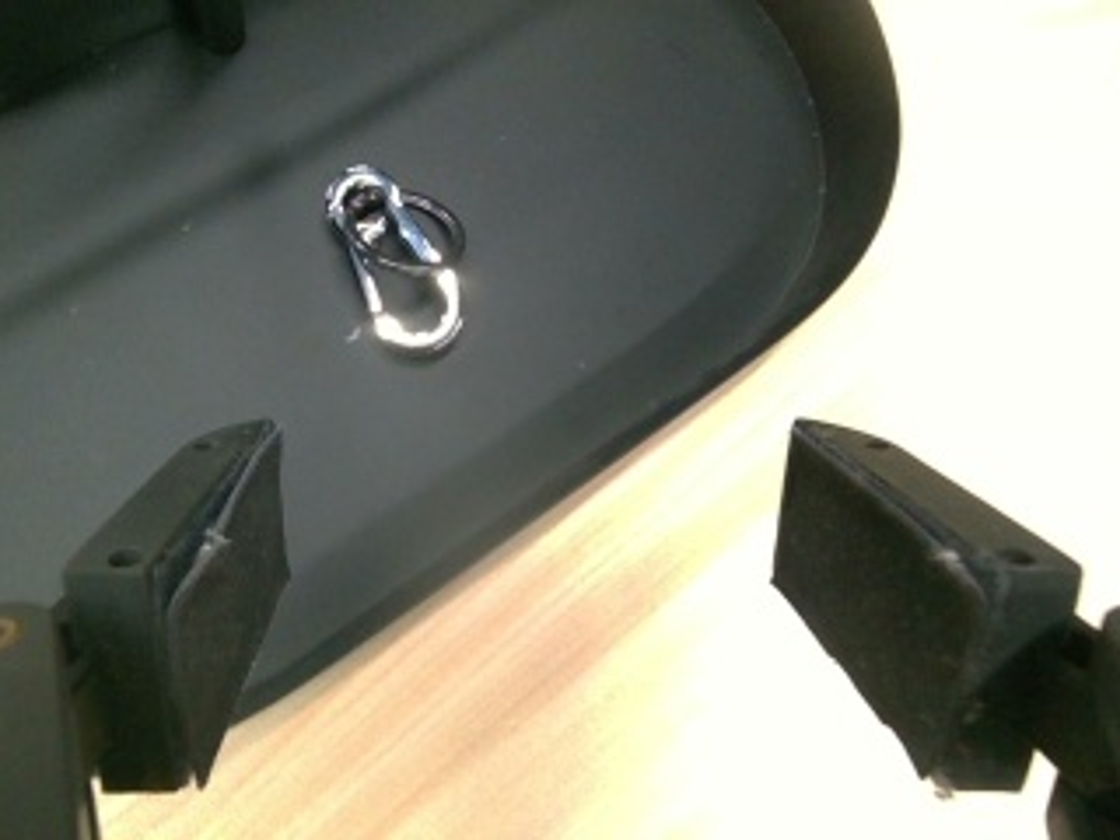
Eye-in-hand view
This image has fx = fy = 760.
If the silver carabiner slid sideways at a constant speed, which way, right or left, would get it out of the photo later?
=> Right.
To move the silver carabiner toward the frame edge it is already nearest, should the wrist yaw left or right?
=> Right.
